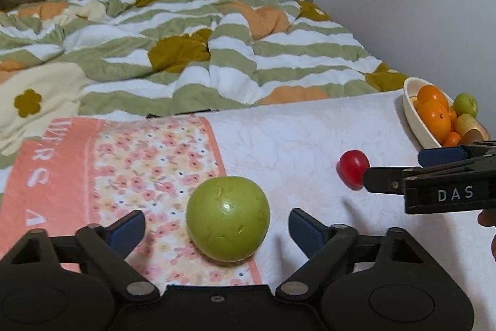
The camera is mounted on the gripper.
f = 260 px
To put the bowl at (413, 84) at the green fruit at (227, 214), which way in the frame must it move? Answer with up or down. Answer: down
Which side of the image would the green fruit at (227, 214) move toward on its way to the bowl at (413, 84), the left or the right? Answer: right
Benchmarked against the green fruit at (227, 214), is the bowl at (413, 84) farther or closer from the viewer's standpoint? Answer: farther
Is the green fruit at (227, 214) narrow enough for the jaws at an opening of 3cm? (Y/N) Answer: N
